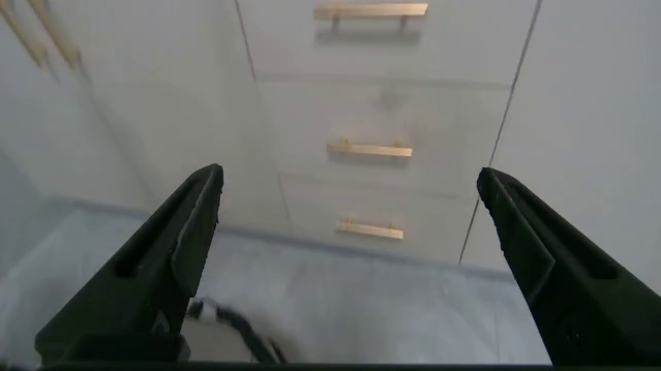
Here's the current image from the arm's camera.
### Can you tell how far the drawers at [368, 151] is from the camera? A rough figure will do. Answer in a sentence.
It's roughly 62 centimeters from the lens.

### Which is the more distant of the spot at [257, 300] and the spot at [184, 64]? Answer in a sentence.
The spot at [257, 300] is deeper.

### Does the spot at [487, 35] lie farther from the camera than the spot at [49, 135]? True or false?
False.

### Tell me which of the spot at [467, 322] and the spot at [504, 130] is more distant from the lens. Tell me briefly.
The spot at [467, 322], I'd say.

